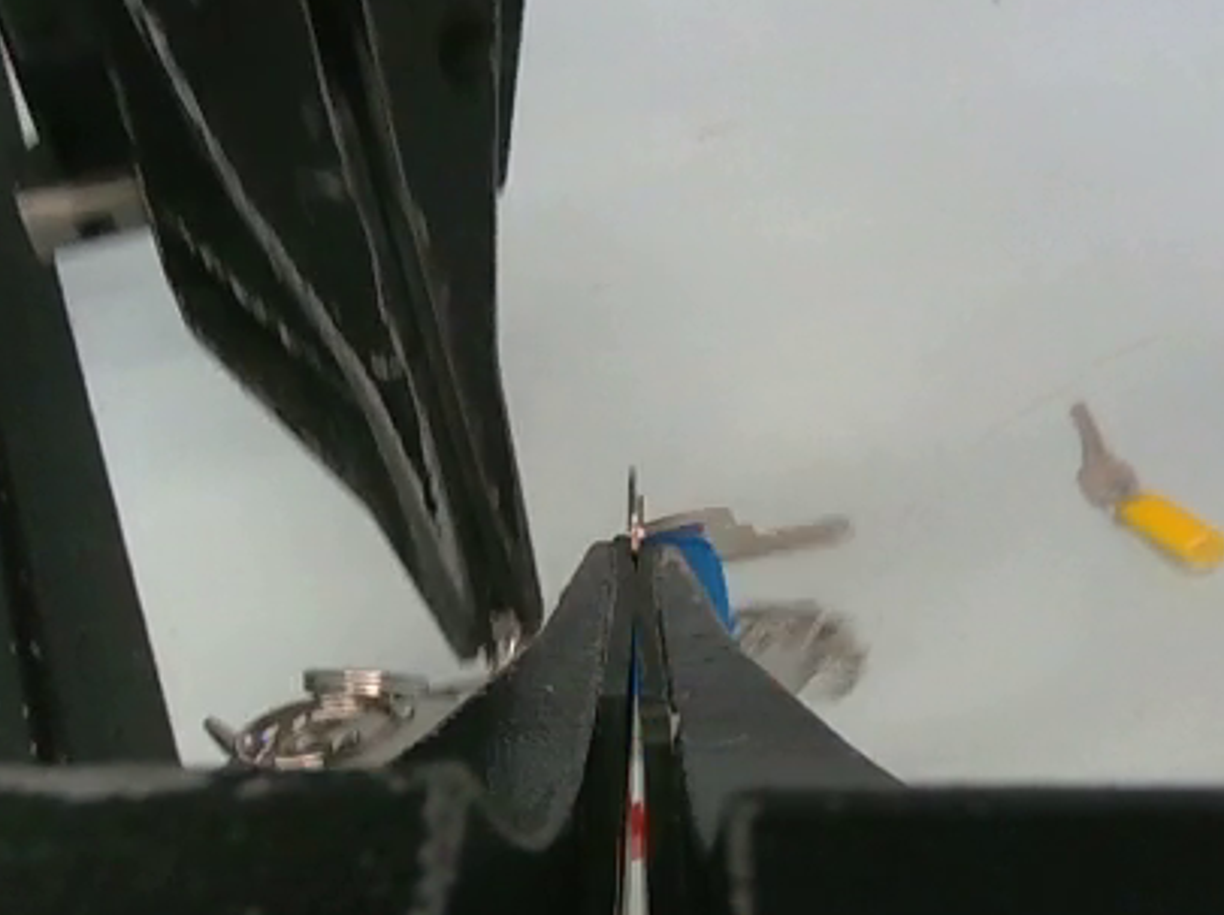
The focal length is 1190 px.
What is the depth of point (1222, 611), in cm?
47.8
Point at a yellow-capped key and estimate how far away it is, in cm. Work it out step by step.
Location: (1192, 542)
Edge pixels: (1083, 449), (1211, 568)
Span in pixels = √((1211 - 1083)² + (568 - 449)²) = 175 px
Physical span ≈ 7.1 cm
Depth = focal length × physical span / span in pixels = 1190 × 7.1 / 175 = 48.3 cm
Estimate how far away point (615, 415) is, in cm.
49.0
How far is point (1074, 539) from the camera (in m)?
0.488
